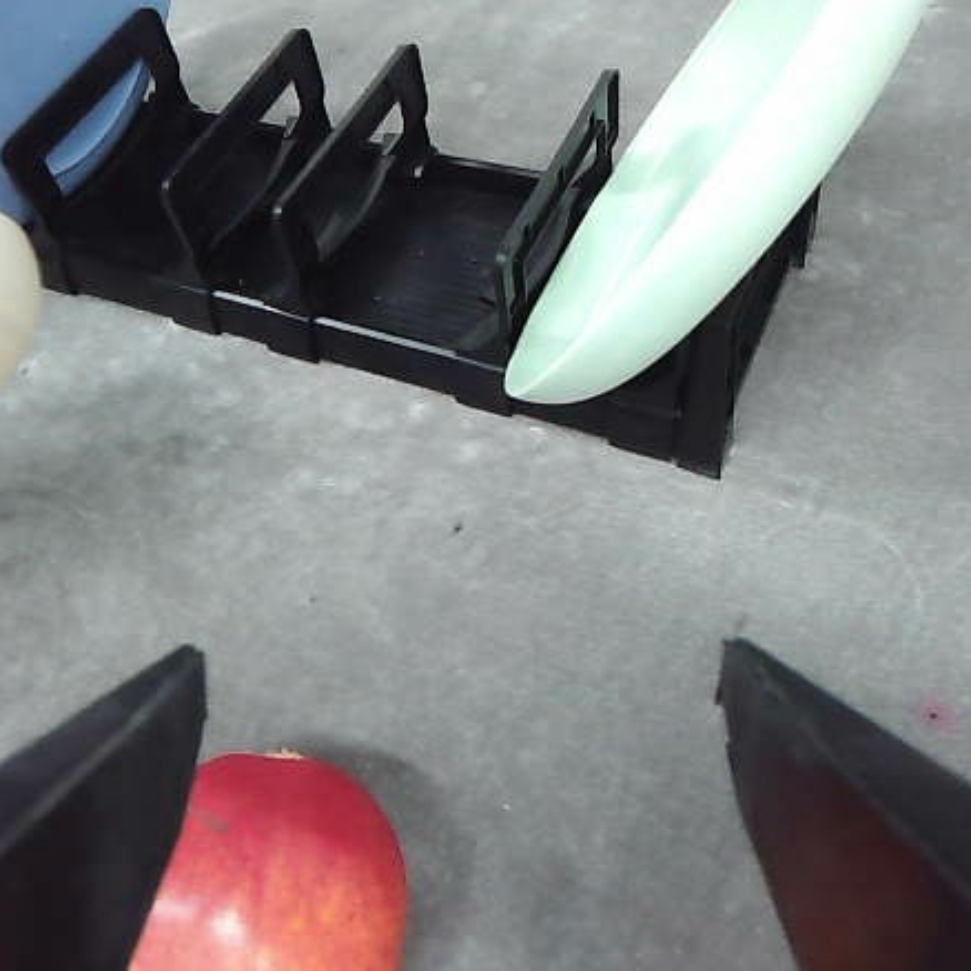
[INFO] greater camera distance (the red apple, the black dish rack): black dish rack
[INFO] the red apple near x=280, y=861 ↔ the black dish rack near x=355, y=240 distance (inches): 11
